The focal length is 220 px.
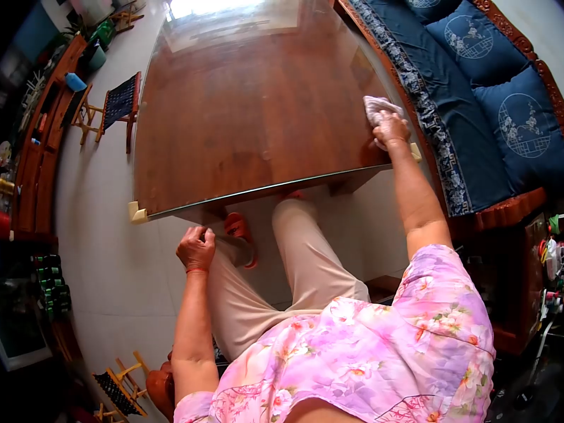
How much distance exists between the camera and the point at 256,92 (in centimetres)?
53.3

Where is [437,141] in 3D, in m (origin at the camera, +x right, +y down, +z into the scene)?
(0.616, -0.282, 0.669)

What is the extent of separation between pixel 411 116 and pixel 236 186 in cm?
95.9

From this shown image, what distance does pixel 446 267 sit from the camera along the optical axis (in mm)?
215

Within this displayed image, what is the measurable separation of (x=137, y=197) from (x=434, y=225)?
26.33 inches

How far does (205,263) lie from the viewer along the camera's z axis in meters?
0.45

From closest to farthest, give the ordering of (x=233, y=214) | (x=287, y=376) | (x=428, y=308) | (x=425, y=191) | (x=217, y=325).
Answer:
(x=428, y=308) → (x=287, y=376) → (x=425, y=191) → (x=217, y=325) → (x=233, y=214)

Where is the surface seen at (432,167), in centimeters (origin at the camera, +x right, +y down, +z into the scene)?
(68.8, -20.2, 80.4)

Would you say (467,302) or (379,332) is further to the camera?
(379,332)

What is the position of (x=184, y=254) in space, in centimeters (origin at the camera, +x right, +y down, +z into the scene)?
(-21.6, 9.6, 44.0)

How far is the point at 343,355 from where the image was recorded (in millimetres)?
226

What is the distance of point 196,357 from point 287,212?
36.6 cm

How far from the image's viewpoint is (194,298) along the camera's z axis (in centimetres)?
38.2

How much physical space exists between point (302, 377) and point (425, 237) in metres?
0.28

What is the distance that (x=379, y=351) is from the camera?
0.20 meters

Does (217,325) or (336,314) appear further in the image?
(217,325)

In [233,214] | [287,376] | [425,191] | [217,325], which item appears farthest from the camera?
[233,214]

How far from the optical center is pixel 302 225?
0.49 metres

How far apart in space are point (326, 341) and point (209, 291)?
30.6 cm

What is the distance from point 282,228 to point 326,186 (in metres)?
0.59

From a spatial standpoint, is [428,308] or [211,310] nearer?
[428,308]

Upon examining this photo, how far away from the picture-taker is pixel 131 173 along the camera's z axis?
48.6 centimetres

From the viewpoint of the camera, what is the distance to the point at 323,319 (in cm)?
33.5
